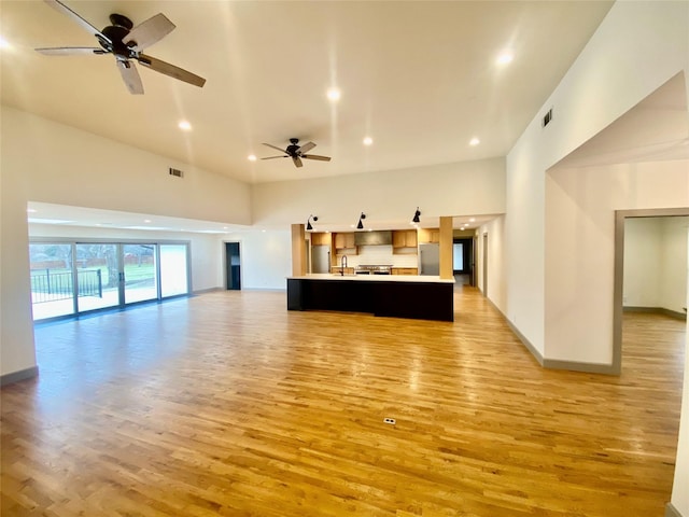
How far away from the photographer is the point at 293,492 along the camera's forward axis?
1.86 metres

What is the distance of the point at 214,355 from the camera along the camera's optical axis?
14.3 ft

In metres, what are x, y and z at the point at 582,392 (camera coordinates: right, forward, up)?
(2.59, 3.07, -1.46)

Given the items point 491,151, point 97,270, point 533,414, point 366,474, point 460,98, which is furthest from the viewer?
point 97,270

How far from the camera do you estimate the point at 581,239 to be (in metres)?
3.48

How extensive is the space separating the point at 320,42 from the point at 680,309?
8569 millimetres

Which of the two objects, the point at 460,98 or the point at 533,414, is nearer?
the point at 533,414

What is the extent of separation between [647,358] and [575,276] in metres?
1.91

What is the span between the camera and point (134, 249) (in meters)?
8.87

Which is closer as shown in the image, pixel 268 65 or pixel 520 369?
pixel 268 65

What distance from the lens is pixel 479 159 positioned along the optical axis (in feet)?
19.7

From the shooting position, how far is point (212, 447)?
2.30 metres

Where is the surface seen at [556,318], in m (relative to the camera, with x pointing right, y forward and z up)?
(2.71, 3.62, -0.76)

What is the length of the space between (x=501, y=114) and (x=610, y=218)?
1.88 m

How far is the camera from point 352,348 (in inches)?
181

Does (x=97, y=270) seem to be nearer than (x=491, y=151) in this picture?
No

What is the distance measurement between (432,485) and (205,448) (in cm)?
177

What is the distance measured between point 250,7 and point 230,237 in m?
10.3

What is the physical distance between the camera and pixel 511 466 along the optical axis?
204 centimetres

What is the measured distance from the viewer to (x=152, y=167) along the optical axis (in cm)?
535

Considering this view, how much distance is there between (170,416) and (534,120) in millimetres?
5715

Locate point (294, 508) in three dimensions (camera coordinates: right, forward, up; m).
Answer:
(-0.31, 1.74, -1.54)

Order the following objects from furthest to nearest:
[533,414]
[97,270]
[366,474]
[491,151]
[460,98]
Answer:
[97,270]
[491,151]
[460,98]
[533,414]
[366,474]
